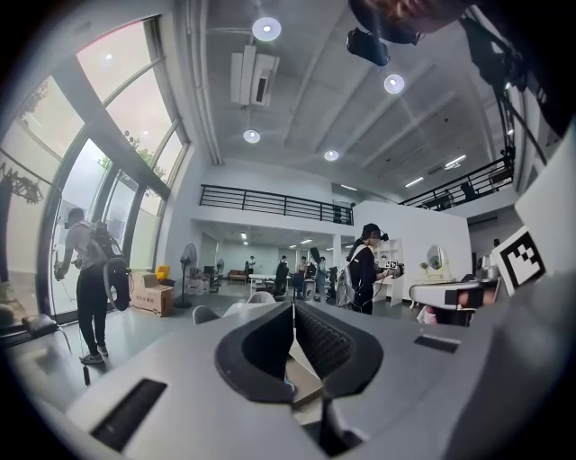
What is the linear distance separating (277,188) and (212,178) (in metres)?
2.50

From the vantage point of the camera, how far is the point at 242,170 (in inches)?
191.14

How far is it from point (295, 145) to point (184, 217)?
5040 mm

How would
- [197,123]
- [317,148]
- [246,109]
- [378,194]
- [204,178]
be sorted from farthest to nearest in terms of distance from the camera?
[378,194]
[317,148]
[204,178]
[246,109]
[197,123]

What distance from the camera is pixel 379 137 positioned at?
427.6 cm

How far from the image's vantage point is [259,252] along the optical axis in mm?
7565

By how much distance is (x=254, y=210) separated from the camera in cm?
447.3

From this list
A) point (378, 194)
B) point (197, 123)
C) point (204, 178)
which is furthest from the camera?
point (378, 194)

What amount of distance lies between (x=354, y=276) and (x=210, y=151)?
557.0 centimetres

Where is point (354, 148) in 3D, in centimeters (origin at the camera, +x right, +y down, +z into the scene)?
(277.3, -362.7, 503.8)

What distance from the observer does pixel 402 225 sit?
132.44 inches

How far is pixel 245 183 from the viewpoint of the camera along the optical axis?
4.75 m

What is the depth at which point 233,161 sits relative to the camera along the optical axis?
4.83 metres

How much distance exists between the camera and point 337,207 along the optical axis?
215.29 inches

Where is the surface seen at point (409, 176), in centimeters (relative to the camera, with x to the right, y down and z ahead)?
(663.5, -310.3, 583.7)

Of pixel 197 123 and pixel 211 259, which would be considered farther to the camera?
pixel 211 259

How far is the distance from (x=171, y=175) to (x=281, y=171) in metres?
3.88

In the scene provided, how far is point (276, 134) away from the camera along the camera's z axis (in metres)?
4.65

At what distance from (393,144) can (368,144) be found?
108.7cm

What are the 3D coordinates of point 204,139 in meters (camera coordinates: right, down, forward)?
(-2.794, -3.023, 3.495)

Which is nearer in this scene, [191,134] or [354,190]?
[191,134]

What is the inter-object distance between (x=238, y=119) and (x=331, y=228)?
5322mm

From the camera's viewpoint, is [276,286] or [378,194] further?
[378,194]
